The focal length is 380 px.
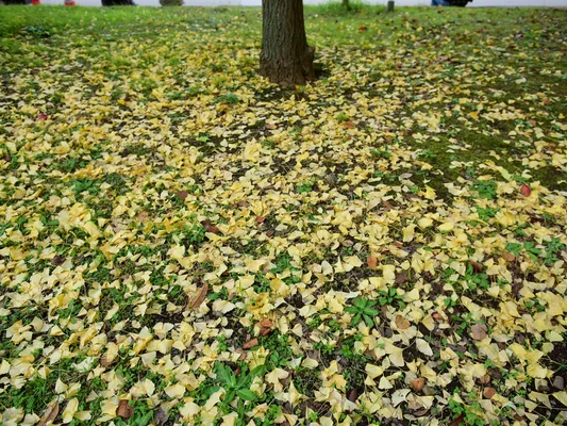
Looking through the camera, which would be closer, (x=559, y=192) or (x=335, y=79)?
(x=559, y=192)

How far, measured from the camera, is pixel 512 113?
424 cm

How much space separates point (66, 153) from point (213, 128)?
1444mm

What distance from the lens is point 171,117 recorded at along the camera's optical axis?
4.35 m

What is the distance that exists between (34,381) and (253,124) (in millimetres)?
2994

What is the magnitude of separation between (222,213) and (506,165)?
2.62 meters

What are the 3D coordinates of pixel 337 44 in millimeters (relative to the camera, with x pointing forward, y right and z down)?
(6633, 949, -2939)

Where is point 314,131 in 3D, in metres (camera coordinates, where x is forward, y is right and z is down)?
(4.05, 0.33, -0.86)

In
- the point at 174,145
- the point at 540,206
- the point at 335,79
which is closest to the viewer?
the point at 540,206

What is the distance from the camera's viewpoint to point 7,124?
4.16m

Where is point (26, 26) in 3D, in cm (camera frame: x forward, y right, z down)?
(676, -447, -324)

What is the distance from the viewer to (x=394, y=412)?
193cm

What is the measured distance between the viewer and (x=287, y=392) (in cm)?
202

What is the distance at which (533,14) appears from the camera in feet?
26.6

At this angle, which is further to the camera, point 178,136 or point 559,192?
point 178,136

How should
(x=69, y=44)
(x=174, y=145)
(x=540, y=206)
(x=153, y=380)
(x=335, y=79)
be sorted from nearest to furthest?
(x=153, y=380) → (x=540, y=206) → (x=174, y=145) → (x=335, y=79) → (x=69, y=44)

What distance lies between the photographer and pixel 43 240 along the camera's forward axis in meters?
2.92

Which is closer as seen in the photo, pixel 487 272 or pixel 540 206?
pixel 487 272

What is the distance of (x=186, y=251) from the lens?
283 cm

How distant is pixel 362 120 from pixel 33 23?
6.40 meters

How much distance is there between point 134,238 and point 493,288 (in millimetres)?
2551

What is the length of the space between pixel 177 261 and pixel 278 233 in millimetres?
767

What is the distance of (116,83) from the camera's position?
198 inches
